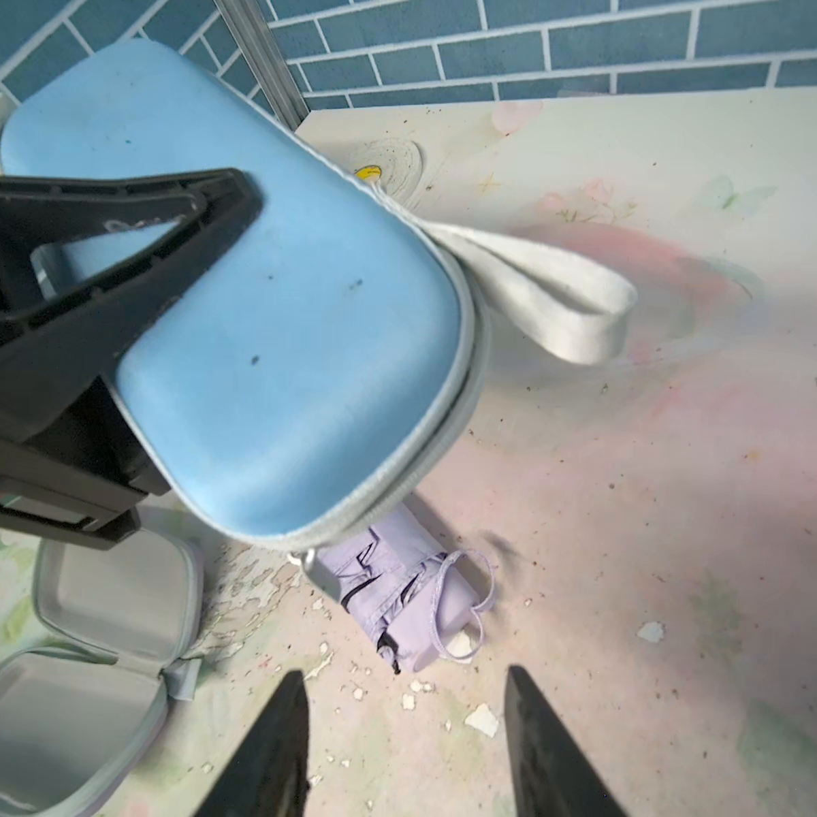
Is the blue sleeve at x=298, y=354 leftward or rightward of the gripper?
left

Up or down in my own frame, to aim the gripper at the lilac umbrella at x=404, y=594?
down

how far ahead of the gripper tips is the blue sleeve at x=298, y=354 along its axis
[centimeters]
3.6

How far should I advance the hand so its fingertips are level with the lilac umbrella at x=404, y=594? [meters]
0.126

